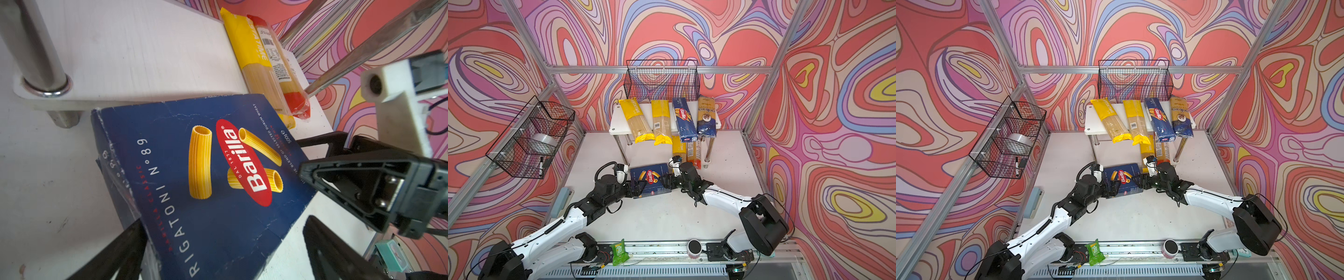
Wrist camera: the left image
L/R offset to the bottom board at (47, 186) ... left: 0.181 m
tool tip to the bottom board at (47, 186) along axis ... 0.063 m
